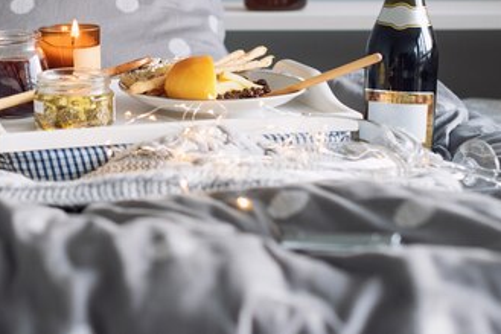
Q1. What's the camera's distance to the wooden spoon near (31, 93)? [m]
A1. 1.705 meters

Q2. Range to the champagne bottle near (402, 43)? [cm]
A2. 172.2 centimeters

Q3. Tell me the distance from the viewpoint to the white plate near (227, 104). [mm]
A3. 1680 millimeters

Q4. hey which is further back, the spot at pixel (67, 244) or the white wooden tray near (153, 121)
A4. The white wooden tray near (153, 121)

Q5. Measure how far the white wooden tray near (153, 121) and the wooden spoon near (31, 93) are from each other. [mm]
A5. 154 millimeters

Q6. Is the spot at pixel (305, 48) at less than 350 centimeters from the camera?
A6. Yes

